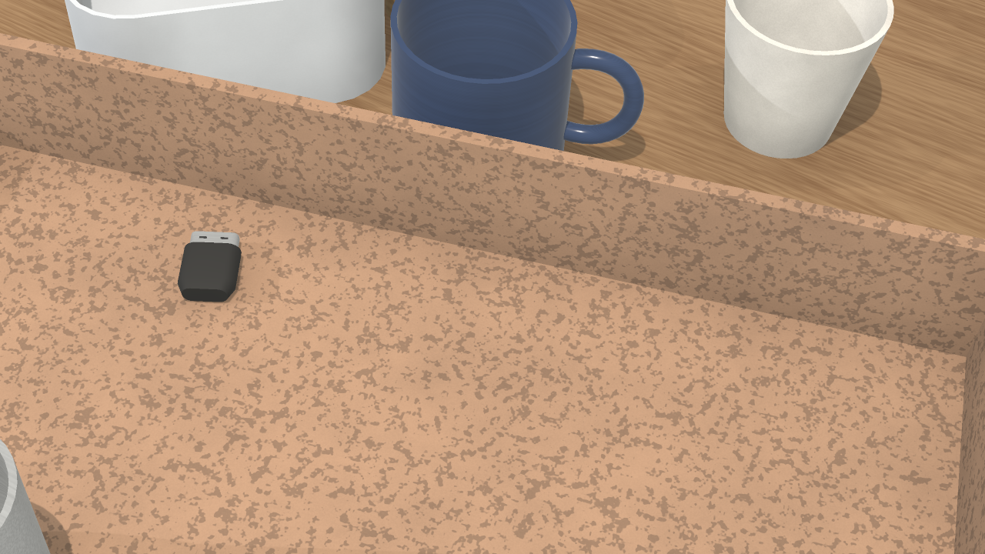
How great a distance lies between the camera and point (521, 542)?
62.2 centimetres

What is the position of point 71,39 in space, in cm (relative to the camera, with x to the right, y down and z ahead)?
(-23.1, -13.0, 81.2)

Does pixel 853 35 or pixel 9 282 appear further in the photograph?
pixel 853 35

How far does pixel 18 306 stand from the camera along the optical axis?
691 mm

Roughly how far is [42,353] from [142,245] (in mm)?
75

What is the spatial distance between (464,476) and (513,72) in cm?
24.2

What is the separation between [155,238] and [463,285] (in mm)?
152

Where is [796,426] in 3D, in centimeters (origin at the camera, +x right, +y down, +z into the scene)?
(13.7, 6.7, 66.5)

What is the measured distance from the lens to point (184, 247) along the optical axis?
71.7cm

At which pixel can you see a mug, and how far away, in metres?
[497,55], 0.778 metres

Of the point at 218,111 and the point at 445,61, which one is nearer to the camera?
the point at 218,111

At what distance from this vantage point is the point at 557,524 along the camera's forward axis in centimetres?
62.8

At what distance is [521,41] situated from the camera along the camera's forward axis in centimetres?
76.5

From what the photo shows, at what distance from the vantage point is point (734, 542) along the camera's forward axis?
626mm

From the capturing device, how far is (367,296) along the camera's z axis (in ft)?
2.305

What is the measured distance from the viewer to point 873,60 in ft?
2.714

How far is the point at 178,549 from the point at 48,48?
24.9 cm

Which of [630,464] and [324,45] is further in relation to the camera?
[324,45]
